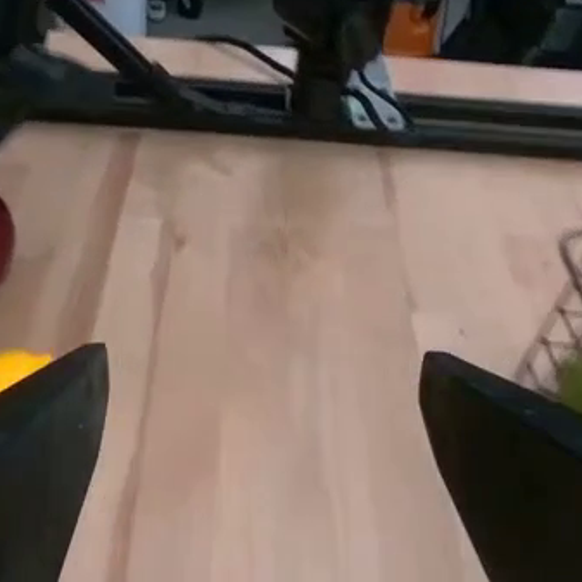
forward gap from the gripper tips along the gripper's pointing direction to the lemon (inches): 7.5
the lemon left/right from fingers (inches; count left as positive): 5.2
